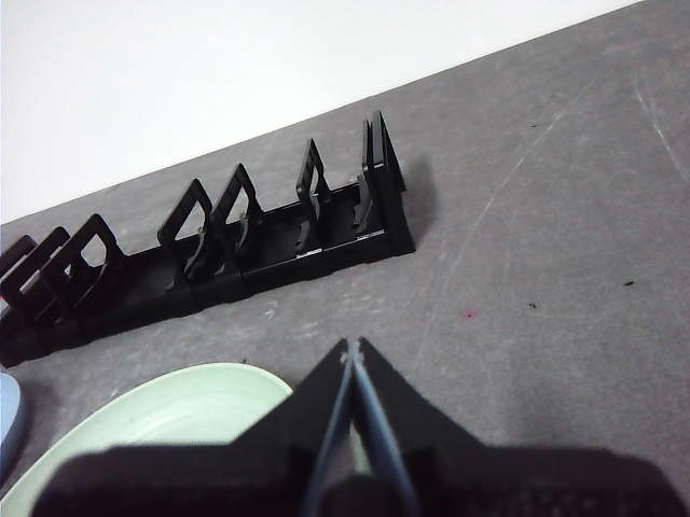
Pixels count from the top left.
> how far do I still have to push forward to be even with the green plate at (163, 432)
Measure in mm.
approximately 133 millimetres
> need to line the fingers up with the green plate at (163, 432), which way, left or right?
left
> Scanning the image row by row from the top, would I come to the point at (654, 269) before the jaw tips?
yes
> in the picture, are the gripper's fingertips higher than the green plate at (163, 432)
yes
